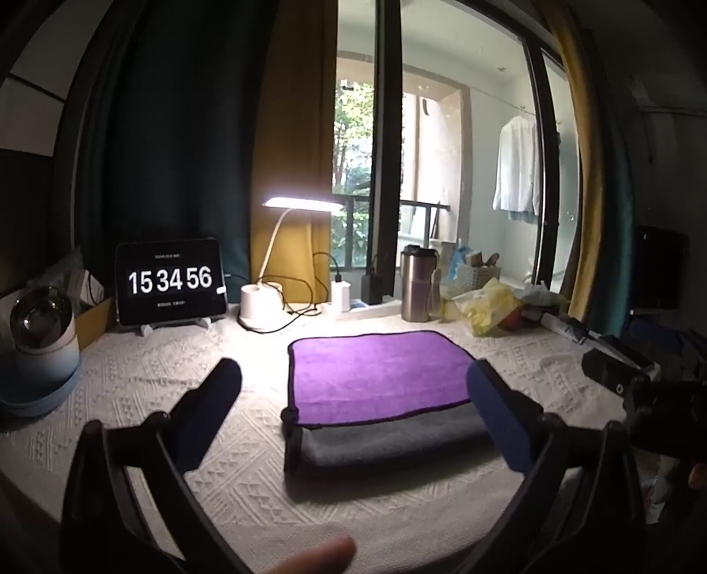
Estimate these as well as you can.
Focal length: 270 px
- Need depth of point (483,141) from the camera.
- 2103 millimetres.
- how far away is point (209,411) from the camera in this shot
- 79 millimetres.
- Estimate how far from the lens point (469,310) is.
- 527 millimetres.
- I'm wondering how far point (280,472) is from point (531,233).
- 2641 millimetres.
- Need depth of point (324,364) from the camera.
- 398 millimetres.
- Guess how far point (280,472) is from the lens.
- 200 millimetres.
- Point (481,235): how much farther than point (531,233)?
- 323 millimetres.
